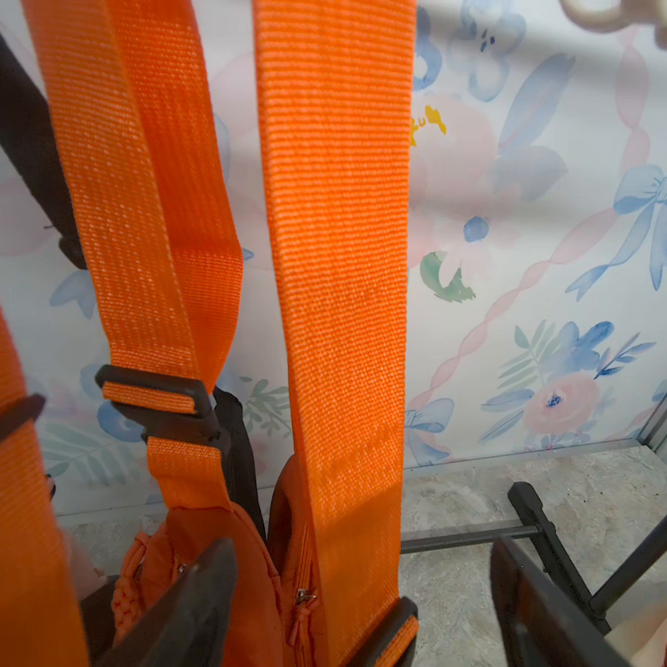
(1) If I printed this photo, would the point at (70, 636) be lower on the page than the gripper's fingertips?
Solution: Yes
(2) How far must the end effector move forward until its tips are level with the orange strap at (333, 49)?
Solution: ~0.028 meters
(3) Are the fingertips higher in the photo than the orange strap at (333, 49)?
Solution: No
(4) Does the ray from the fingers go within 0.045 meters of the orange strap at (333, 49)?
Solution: No
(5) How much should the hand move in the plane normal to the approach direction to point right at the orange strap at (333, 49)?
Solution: Left by 0.006 meters and up by 0.103 meters
